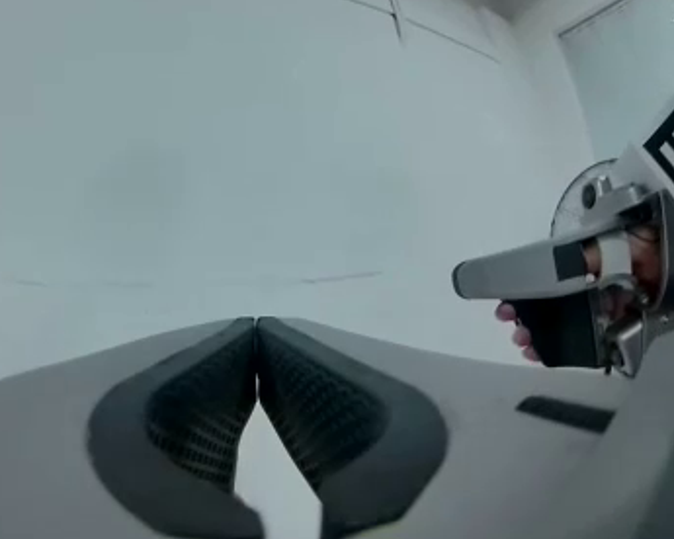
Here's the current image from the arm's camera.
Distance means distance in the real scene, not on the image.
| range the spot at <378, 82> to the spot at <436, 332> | 95 centimeters |
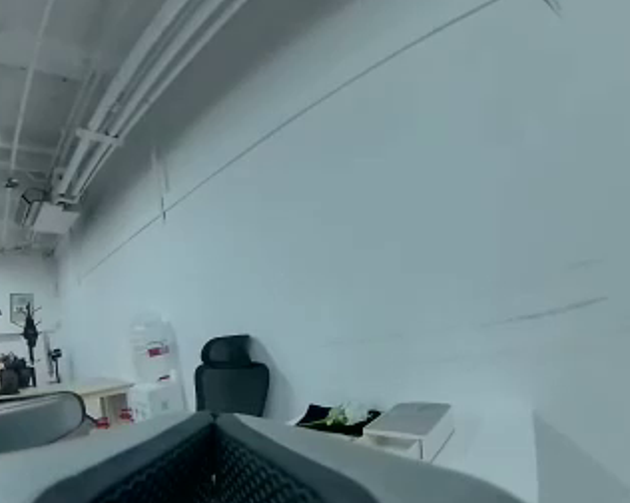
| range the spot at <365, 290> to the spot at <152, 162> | 205 centimeters |
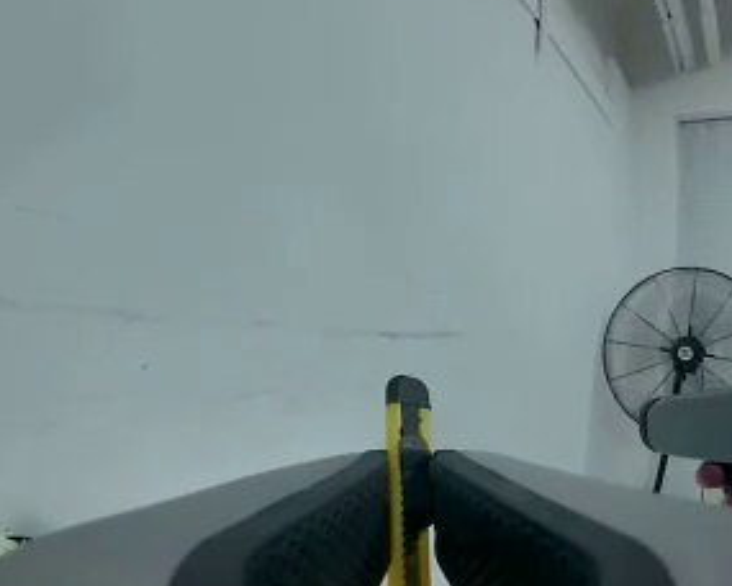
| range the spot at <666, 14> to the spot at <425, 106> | 178 centimeters |
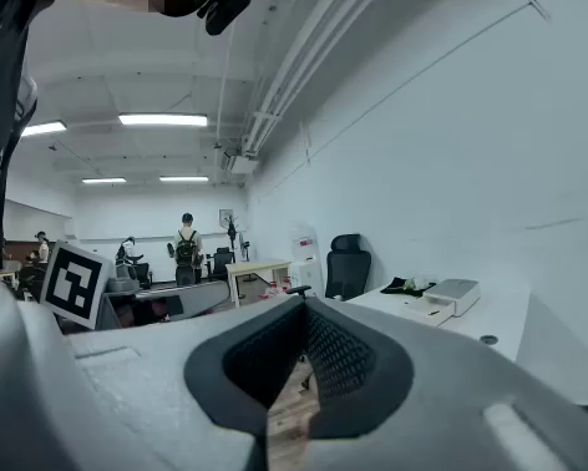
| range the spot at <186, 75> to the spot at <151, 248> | 476 centimeters |
